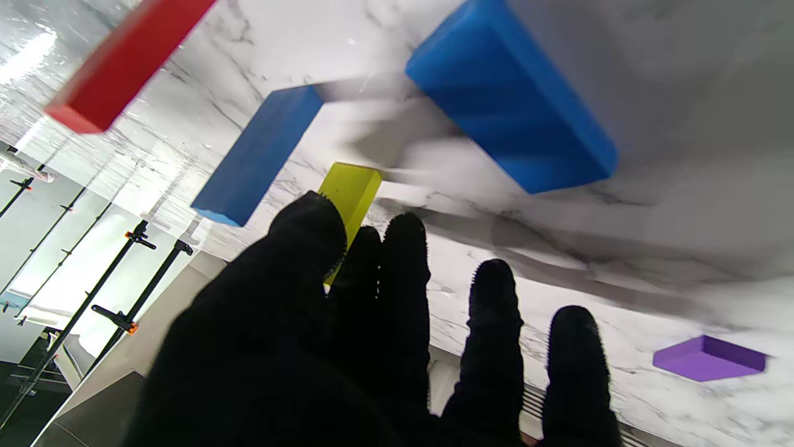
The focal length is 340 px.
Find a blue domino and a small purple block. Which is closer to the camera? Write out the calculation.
Blue domino: at (481, 67), depth ~ 6.0 cm
Small purple block: at (704, 359), depth ~ 12.8 cm
Depths: 6.0 < 12.8
Closer: blue domino
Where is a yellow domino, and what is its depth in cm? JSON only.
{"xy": [351, 184], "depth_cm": 12.3}
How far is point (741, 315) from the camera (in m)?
0.103
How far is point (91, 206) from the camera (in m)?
4.151
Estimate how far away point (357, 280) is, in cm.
11.6
